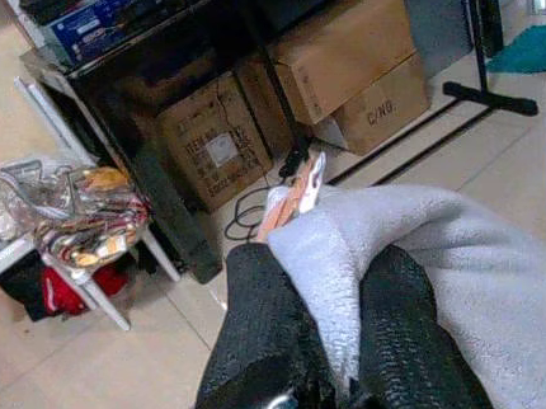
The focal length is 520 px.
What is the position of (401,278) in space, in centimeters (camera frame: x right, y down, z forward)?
(1.8, 1.0, 7.2)

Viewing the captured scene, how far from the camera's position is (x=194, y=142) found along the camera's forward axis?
1.67 meters

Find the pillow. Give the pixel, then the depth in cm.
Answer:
[532,309], 10.1 cm

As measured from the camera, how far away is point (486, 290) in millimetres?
100

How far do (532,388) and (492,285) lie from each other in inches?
0.80

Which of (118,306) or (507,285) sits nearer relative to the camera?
(507,285)

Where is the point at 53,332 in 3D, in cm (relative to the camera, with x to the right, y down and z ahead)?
(-68.4, 40.0, 161.5)

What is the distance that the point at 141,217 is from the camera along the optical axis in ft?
4.49

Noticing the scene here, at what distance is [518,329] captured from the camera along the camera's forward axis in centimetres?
9.7

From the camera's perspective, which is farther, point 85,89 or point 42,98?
point 42,98

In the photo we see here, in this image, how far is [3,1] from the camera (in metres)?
1.64

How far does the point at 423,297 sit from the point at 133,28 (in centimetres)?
132.2

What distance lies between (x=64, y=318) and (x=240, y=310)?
5.738 ft

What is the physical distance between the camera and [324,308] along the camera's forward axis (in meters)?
0.07

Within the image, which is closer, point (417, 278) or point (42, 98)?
point (417, 278)

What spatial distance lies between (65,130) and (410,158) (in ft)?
3.40

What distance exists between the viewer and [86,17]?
4.847ft

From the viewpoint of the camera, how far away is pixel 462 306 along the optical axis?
0.318ft
